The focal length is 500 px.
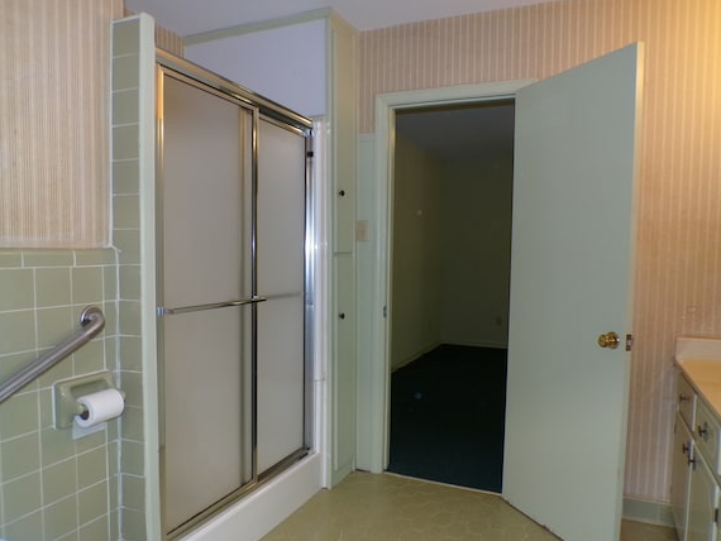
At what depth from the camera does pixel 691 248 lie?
7.37 feet

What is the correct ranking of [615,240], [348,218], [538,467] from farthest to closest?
[348,218] → [538,467] → [615,240]

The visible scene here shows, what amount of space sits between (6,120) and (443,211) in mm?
6089

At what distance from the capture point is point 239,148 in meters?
2.08

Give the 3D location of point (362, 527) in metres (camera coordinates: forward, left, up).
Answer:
(2.31, -0.01, -1.19)

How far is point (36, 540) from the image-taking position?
1.39m

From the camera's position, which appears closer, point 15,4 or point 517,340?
point 15,4

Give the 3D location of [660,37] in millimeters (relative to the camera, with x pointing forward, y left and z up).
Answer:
(2252, -1345, 1044)

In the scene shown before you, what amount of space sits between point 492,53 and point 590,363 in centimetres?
157

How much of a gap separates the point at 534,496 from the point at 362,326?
122 cm

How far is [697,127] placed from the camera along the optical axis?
222 cm

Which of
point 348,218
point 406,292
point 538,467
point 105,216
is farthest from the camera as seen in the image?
point 406,292

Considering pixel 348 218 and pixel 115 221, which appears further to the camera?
pixel 348 218

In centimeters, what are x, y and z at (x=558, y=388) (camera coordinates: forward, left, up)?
(223, -89, -53)

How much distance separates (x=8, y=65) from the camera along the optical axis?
133 cm

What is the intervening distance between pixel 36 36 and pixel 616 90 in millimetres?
1959

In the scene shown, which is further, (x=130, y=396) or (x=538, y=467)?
(x=538, y=467)

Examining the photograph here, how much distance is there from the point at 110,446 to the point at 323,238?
1.38m

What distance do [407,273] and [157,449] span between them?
444 cm

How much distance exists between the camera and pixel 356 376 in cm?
289

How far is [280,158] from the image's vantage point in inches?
94.5

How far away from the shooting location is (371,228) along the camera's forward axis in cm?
283

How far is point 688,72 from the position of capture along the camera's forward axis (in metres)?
2.22
